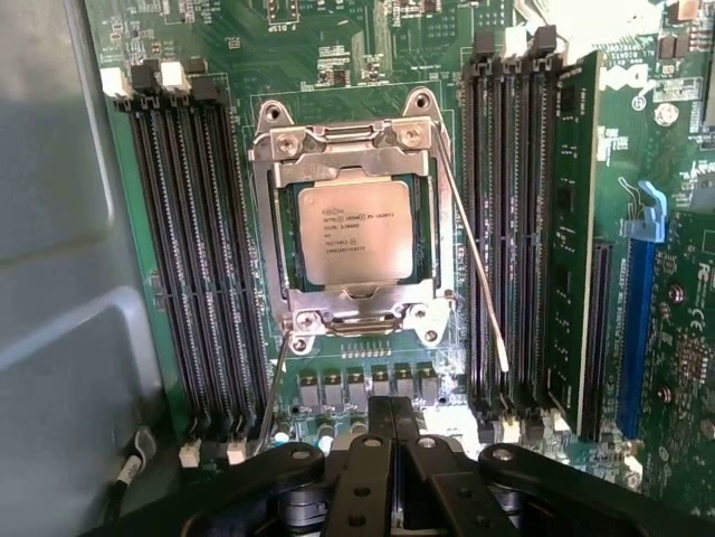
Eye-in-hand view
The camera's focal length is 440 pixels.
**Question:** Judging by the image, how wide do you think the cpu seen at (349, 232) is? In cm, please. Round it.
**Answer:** Just about 4 centimeters.

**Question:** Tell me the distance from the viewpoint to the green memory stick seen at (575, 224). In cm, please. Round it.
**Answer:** 15 centimeters from the camera.

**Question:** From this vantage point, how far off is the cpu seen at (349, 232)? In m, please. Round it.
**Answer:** Estimated at 0.17 meters.

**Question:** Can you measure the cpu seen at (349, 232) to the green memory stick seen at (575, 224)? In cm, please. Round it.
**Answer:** Around 8 centimeters, point to point.

